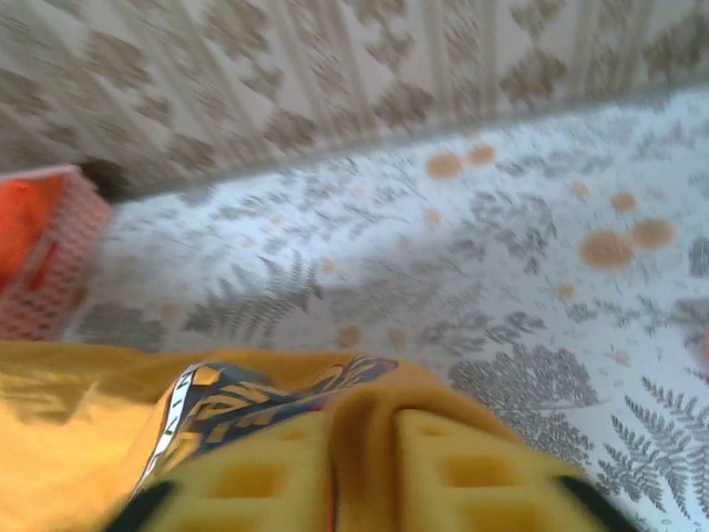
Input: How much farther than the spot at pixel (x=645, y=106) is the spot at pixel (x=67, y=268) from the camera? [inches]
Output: Roughly 2.8 inches
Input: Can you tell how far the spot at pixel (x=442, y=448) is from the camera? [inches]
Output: Roughly 2.9 inches
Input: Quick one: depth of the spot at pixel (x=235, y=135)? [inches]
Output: Roughly 21.2 inches
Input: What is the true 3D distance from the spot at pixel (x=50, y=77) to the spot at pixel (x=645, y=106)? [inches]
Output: Roughly 24.9 inches
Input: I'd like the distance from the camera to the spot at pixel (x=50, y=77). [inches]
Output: Roughly 18.5 inches
